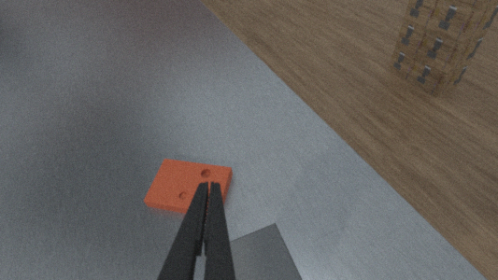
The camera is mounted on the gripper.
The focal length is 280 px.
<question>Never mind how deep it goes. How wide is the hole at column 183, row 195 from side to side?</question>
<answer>0.8 centimetres</answer>
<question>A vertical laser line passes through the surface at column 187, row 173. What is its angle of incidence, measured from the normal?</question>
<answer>0 degrees</answer>
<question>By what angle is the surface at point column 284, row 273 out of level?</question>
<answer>0 degrees</answer>
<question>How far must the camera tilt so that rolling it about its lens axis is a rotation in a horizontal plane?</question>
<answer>40 degrees</answer>
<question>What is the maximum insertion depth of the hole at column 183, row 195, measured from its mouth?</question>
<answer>0.3 centimetres</answer>
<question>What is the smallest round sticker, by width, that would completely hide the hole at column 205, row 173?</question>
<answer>1.1 centimetres</answer>
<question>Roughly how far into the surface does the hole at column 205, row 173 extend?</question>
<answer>0.6 centimetres</answer>
